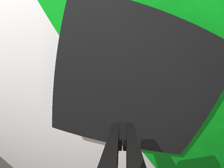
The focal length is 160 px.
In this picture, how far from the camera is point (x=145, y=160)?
216 mm
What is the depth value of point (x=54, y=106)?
134 mm
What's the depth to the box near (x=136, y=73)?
113 mm
